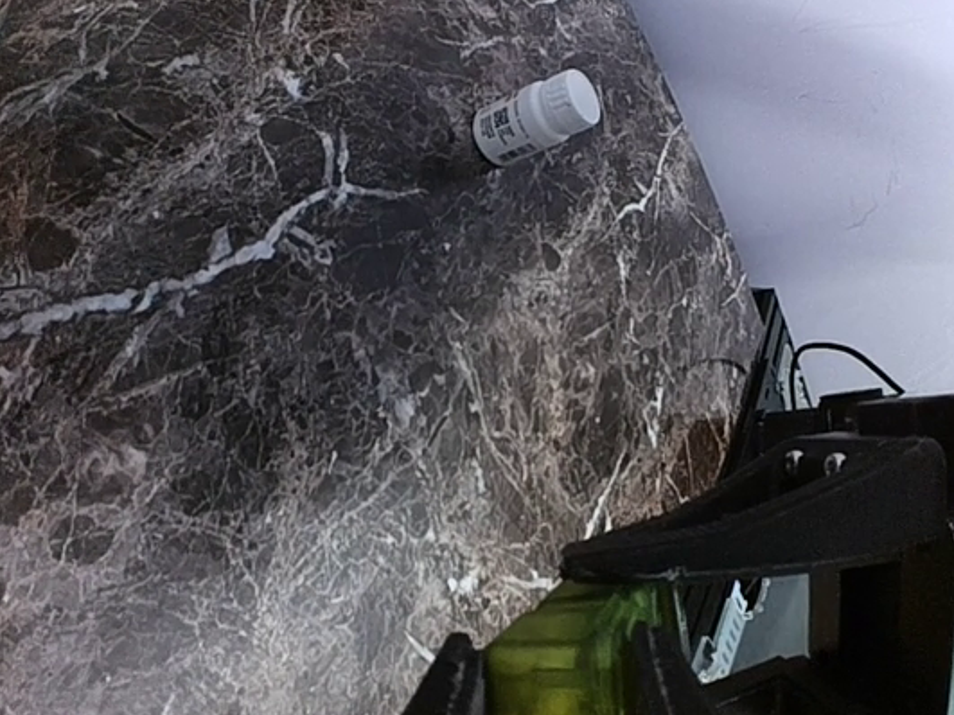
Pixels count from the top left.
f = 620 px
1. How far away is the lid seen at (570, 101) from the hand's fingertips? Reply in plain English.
Straight-line range from the fingertips to the lid seen at (570, 101): 23.6 cm.
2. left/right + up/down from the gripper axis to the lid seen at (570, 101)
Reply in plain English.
To line the gripper up with the lid seen at (570, 101) in its own frame, it should move 0.8 cm right and 7.3 cm up.
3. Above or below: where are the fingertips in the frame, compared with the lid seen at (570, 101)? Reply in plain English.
In the frame, the fingertips are below the lid seen at (570, 101).
